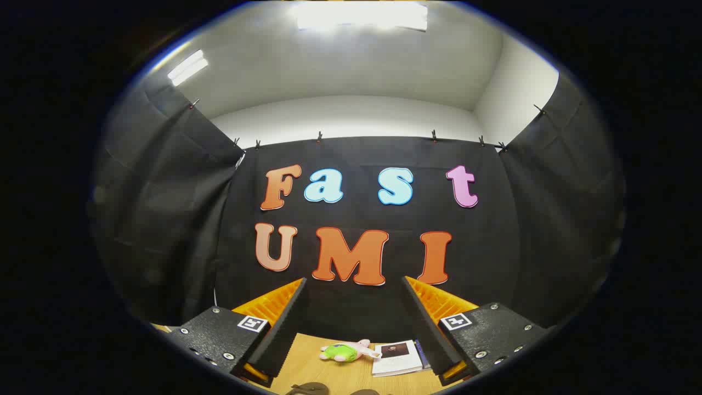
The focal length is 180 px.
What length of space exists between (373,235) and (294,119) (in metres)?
2.130

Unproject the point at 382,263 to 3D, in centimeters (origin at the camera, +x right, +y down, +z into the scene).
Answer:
(12.6, 32.0, 80.4)

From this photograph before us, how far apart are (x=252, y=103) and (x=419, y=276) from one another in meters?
3.402

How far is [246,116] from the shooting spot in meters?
2.254

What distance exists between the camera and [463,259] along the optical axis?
742mm

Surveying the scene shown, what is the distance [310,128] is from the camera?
6.520ft

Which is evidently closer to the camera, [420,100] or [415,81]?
[415,81]

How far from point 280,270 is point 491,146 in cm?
167.6

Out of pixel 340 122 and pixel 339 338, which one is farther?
pixel 340 122

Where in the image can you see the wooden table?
[307, 357]

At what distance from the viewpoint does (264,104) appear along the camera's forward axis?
2.280m

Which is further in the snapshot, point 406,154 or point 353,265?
point 406,154

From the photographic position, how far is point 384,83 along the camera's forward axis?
1.934 m

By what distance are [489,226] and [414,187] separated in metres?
0.503

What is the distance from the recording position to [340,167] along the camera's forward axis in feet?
3.598

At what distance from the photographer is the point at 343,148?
1.175 metres

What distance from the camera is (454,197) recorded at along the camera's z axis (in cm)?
88.6

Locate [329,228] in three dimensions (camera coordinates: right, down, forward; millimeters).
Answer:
(-138, 142, 921)
